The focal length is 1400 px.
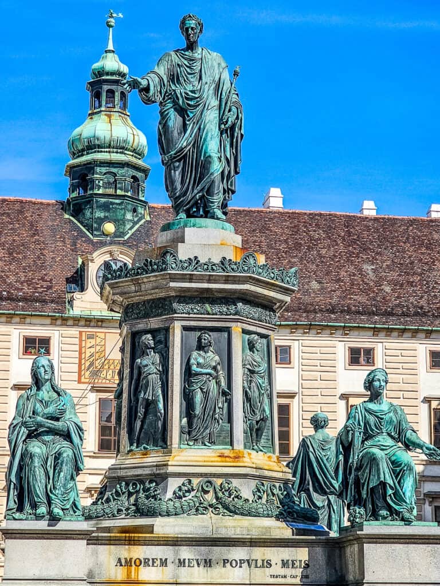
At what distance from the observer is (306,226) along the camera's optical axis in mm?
56781

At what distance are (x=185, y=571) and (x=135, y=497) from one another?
1.29 meters

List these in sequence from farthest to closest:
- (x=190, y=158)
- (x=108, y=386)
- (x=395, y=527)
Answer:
(x=108, y=386) → (x=190, y=158) → (x=395, y=527)

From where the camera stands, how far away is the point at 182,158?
18.5 m

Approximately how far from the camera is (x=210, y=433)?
16.8 meters

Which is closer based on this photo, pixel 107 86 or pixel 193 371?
pixel 193 371

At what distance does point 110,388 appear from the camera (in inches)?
2053

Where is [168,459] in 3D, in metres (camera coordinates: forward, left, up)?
(16.52, 0.60, -1.96)

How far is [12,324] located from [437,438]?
16.6 meters

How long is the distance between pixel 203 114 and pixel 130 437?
441 cm

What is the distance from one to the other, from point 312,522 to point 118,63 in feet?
153

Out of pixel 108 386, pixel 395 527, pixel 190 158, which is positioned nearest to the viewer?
pixel 395 527

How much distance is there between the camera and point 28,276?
52719 millimetres

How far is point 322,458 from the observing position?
18156 millimetres

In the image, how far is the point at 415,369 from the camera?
54.2m

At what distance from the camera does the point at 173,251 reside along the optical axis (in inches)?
677

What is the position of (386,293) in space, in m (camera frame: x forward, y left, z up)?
(53.56, -6.35, -0.03)

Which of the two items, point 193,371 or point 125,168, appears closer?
point 193,371

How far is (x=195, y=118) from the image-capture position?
18.5 m

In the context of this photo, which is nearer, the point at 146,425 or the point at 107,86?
the point at 146,425

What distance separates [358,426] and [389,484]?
34.3 inches

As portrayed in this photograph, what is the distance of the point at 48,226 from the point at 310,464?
38.7 metres

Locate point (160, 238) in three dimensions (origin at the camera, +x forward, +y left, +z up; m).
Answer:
(18.12, 0.77, 0.70)
